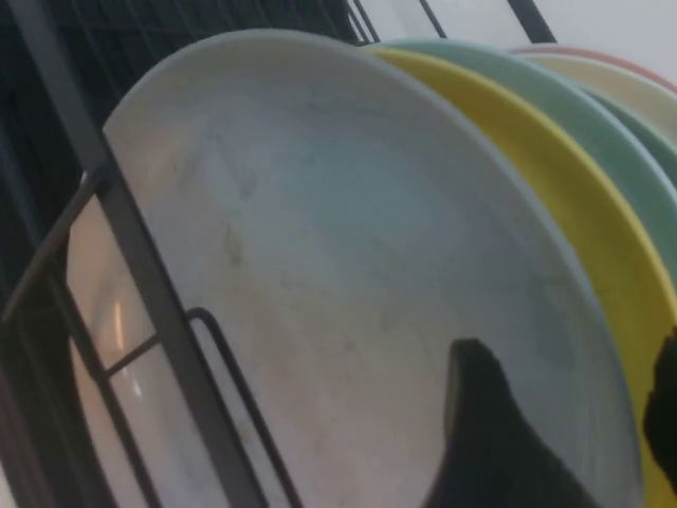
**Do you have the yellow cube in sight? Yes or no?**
no

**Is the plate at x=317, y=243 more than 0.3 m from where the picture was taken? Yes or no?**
no

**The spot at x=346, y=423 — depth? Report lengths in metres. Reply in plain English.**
It's roughly 0.170 m from the lens.

